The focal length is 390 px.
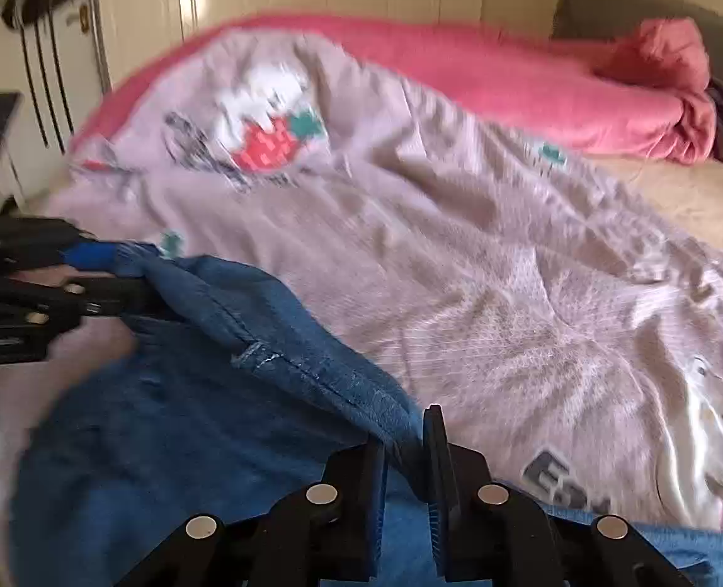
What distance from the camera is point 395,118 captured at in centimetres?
42.2

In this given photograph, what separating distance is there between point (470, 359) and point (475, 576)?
17.0 cm

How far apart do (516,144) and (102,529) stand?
1.709ft

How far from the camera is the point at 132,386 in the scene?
19.7cm

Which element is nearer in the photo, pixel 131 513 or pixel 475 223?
pixel 131 513

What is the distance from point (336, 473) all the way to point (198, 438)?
0.124m

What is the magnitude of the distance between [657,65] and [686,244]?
676mm

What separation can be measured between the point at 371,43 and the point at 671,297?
1.818 feet

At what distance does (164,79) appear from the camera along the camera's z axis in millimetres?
418

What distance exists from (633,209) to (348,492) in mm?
442

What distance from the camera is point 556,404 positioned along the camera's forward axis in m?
0.196

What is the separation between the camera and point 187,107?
439 millimetres

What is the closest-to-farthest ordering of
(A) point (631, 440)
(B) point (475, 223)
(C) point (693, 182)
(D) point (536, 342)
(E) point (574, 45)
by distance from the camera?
1. (A) point (631, 440)
2. (D) point (536, 342)
3. (B) point (475, 223)
4. (C) point (693, 182)
5. (E) point (574, 45)

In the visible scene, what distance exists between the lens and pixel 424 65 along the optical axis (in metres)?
0.517

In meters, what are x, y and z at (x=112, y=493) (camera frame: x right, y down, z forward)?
(-0.133, 0.098, 0.151)

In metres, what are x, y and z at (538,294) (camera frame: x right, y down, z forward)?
(0.125, -0.001, 0.256)

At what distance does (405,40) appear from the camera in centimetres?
58.8

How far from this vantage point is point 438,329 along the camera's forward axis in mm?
241

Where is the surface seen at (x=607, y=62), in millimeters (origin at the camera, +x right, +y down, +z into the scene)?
(662, -679, 789)

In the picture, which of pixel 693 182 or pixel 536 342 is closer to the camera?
pixel 536 342

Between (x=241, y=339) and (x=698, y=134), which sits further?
(x=698, y=134)

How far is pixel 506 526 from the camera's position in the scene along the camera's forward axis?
0.061 m

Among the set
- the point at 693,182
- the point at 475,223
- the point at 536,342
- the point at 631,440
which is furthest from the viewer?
the point at 693,182
